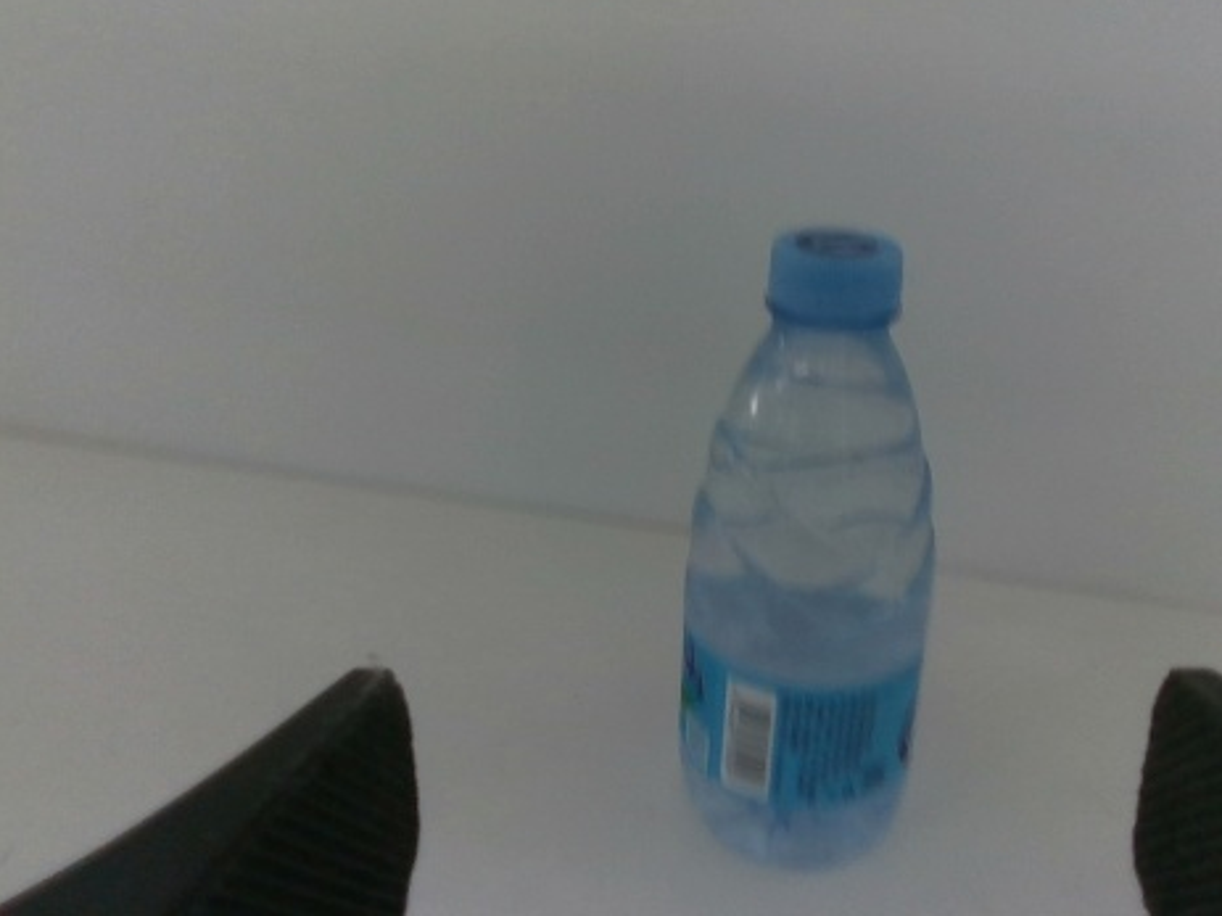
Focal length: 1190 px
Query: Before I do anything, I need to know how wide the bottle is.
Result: A gripper closing on the bottle needs an opening of about 0.060 m.
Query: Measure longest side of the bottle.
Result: The longest visible dimension of the bottle is 0.165 m.
